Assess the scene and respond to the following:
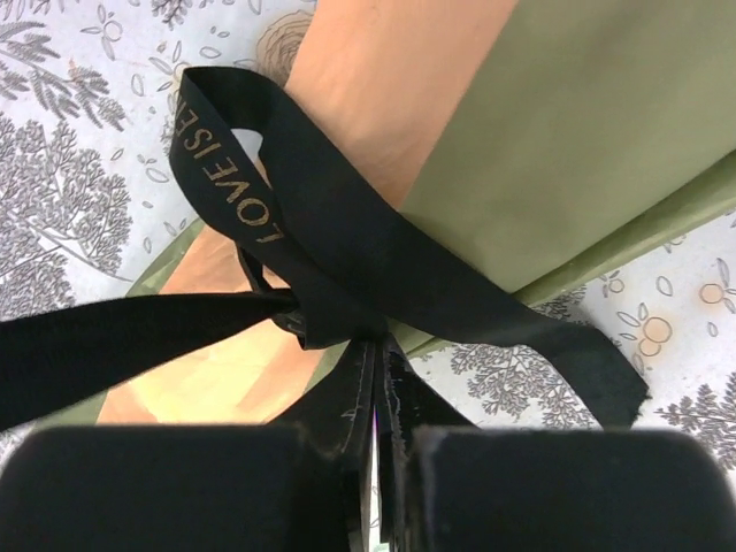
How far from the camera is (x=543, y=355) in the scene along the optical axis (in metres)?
0.200

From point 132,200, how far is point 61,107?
5.2 centimetres

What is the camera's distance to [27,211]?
0.775ft

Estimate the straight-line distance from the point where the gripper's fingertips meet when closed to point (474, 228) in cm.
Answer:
6.7

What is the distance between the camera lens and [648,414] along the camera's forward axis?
0.201m

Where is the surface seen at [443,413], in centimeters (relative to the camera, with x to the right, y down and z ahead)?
(1.3, 2.4, 8.5)

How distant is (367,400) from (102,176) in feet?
0.630

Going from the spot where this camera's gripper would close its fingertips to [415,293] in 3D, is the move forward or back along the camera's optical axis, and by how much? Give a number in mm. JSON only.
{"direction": "forward", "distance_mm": 22}

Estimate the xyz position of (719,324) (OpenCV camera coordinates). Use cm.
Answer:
(13.8, 1.9, 19.0)

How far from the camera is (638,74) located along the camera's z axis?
0.173 m

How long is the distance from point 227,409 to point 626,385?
158mm

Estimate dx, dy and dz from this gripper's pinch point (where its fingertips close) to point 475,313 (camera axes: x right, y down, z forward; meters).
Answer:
(0.037, -0.006, 0.030)

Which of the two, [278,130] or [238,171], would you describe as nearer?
[238,171]

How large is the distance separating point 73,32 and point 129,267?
104 mm

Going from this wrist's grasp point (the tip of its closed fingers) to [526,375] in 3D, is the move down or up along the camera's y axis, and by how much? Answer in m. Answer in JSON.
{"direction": "down", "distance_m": 0.022}

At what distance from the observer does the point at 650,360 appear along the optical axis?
197 mm

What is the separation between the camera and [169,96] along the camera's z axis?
214 millimetres

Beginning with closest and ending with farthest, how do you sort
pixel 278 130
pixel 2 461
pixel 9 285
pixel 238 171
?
pixel 238 171
pixel 278 130
pixel 9 285
pixel 2 461

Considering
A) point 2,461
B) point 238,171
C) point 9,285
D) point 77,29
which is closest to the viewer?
point 238,171

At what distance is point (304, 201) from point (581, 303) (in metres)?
0.117

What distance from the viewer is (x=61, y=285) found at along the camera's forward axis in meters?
0.240

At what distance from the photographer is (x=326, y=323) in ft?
0.484

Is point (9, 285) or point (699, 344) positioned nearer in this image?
point (699, 344)

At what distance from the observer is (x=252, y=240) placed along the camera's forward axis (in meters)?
0.167

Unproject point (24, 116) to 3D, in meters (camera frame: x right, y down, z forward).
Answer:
(-0.156, -0.072, 0.228)

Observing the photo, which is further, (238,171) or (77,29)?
(77,29)

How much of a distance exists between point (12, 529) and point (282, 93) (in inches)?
7.25
